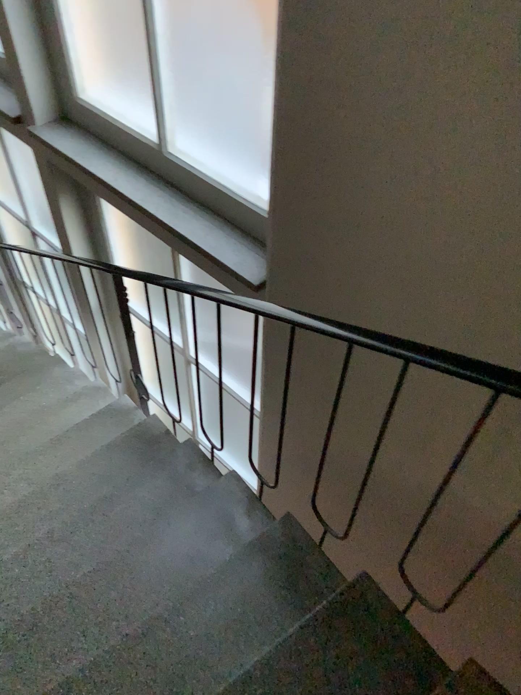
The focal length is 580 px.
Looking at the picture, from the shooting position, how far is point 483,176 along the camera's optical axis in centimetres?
115

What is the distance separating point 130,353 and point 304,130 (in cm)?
173

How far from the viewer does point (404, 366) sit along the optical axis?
1.64 metres

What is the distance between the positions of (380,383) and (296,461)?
29.9 inches

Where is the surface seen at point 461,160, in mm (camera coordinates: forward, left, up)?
(1172, -412, 367)

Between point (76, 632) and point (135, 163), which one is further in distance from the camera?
point (135, 163)

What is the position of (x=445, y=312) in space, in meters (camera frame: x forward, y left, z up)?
(1.43, -0.46, 0.07)

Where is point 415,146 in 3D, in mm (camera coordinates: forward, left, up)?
(1235, -335, 416)

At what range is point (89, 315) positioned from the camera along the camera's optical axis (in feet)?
9.44

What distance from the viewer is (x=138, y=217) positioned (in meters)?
2.52

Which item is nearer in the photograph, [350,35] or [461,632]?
[350,35]

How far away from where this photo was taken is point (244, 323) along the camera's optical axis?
228 cm

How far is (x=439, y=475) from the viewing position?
5.96ft

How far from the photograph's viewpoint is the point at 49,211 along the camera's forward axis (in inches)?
125

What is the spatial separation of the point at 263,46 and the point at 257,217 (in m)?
0.61

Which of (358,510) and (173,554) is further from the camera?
(358,510)

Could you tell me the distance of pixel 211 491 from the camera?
6.98 feet

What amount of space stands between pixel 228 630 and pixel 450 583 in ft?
3.02

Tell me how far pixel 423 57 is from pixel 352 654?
4.46ft

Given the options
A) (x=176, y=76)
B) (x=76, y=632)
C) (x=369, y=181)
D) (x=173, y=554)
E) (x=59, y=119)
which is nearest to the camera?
(x=369, y=181)

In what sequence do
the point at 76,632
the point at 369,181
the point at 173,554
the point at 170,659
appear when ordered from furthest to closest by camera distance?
the point at 173,554 > the point at 76,632 > the point at 170,659 > the point at 369,181

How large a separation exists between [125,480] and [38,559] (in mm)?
440

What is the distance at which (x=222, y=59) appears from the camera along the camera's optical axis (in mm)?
1890
